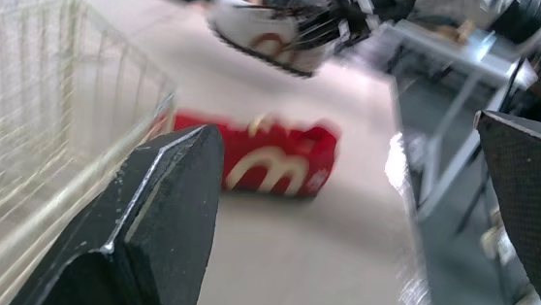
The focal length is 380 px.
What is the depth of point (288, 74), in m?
0.524
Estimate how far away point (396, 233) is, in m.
0.340
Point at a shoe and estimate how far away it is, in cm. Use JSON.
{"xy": [275, 158], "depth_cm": 30.6}
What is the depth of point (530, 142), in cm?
7.7
